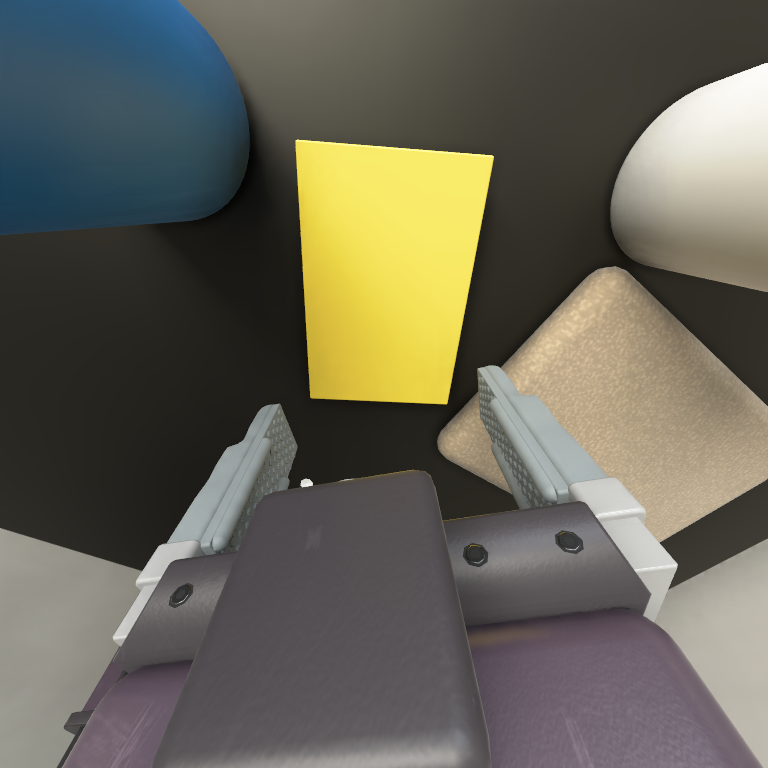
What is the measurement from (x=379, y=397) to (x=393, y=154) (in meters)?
0.115

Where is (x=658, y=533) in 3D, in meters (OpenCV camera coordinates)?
(0.218, 0.119, 0.253)

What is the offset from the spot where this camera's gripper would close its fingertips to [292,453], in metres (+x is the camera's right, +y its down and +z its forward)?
(-0.044, 0.022, 0.000)

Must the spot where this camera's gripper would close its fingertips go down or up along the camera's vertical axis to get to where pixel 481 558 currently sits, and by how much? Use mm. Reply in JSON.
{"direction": "down", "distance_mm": 21}

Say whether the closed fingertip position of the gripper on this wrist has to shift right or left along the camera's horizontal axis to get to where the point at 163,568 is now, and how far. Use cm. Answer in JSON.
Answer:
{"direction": "left", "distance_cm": 5.6}

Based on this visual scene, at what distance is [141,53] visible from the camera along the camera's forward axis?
7.7 cm

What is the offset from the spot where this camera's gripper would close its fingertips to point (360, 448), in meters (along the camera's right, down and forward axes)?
(-0.017, 0.035, 0.080)

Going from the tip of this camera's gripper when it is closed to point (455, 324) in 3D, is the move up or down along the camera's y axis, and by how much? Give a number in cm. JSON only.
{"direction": "up", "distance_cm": 4.3}

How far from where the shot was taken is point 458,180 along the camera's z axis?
13.2 centimetres

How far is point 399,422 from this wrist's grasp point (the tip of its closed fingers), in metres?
0.071

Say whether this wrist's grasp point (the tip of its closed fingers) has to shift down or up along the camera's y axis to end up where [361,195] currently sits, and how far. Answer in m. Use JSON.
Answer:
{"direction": "up", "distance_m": 0.092}

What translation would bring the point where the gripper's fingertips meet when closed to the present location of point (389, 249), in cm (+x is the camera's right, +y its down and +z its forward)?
(0.4, -7.4, -1.3)

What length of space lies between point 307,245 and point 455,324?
0.080 m

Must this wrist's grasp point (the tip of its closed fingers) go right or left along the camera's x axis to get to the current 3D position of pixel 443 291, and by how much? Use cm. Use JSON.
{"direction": "right", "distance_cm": 3.0}

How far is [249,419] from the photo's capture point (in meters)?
0.223

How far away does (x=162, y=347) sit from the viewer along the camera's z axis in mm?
196

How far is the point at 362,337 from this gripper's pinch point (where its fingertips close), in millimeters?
39

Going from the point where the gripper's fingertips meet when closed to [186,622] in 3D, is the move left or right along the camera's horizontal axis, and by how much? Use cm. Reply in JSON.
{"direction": "left", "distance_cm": 3.7}

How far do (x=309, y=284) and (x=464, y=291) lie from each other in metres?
0.075

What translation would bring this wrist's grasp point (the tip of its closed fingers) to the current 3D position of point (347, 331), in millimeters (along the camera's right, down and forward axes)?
(-18, -40, 6)
